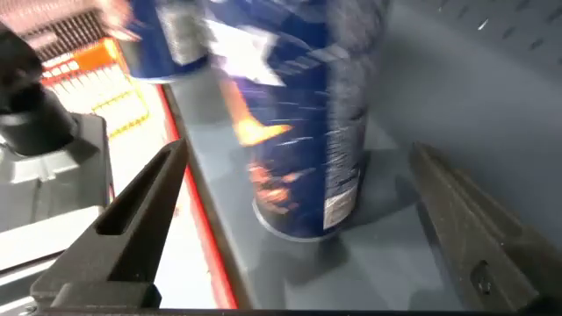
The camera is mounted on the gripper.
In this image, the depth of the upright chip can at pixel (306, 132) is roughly 4.1 inches.
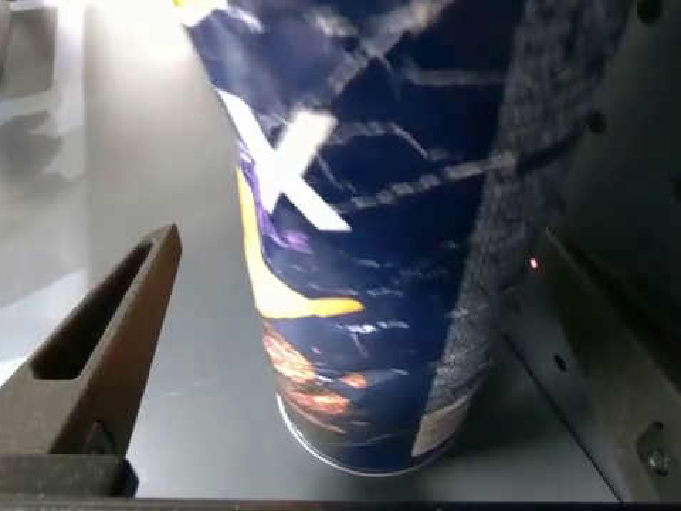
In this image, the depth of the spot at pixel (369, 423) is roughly 4.3 inches.
